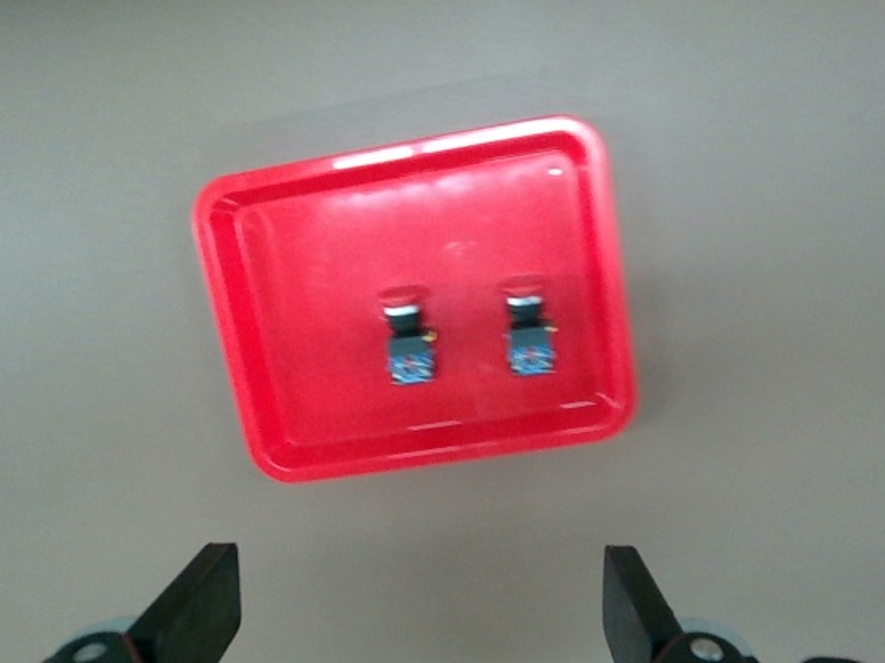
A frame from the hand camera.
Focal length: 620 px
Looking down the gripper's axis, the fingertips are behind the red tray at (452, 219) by 14.1 in.
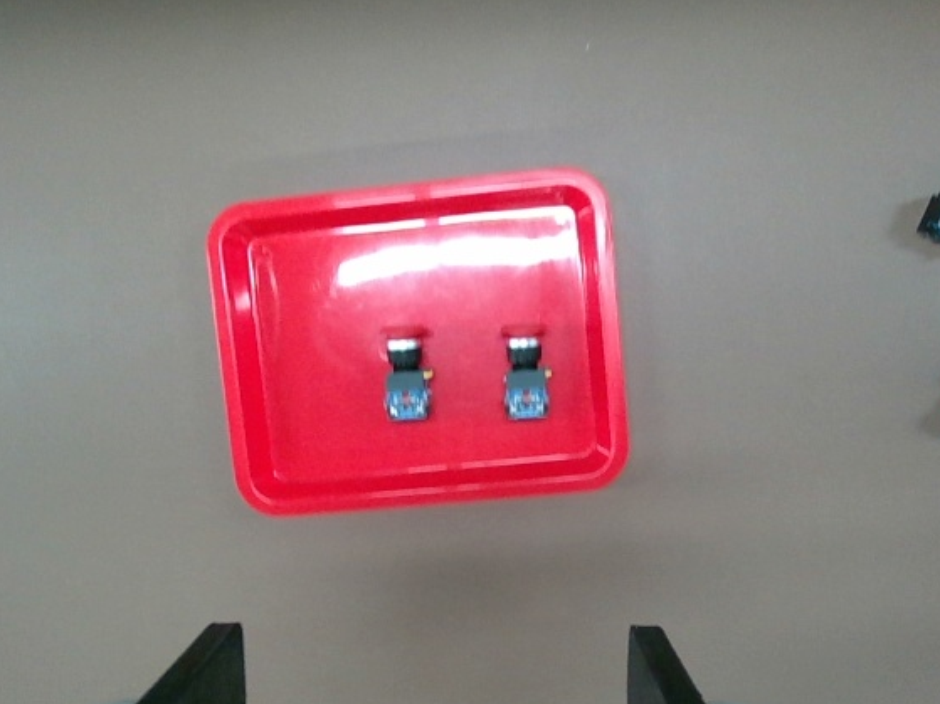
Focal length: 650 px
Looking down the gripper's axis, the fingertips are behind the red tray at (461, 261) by 15.9 in.
